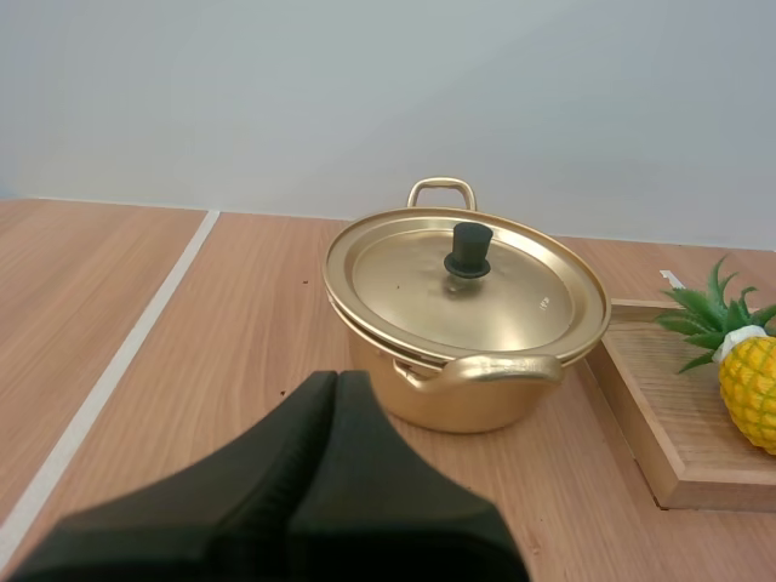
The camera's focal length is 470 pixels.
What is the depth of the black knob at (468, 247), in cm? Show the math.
Real span ≈ 3.3 cm
Edge pixels: (465, 278), (471, 222)
Span in the image = sqrt((471 - 465)^2 + (278 - 222)^2) = 56 px
Depth = focal length * real span / span in the image = 470 * 3.3 / 56 = 27.7 cm
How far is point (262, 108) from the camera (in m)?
0.425
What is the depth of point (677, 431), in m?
0.285
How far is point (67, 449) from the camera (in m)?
0.242
